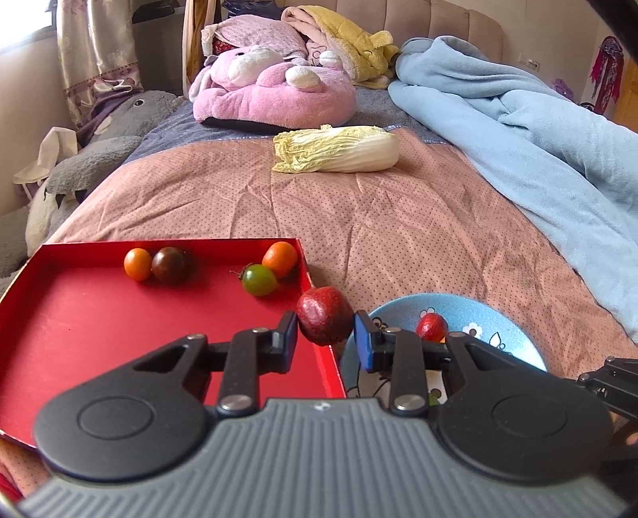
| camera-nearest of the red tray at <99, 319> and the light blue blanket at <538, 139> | The red tray. |
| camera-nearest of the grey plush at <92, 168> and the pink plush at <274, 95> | The pink plush. |
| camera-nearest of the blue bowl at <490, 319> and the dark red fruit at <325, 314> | The dark red fruit. |
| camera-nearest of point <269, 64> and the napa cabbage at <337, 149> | The napa cabbage at <337, 149>. |
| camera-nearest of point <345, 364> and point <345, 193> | Point <345, 364>. |
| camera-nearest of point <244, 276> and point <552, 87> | Point <244, 276>. |
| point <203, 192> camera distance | 40.7cm. |
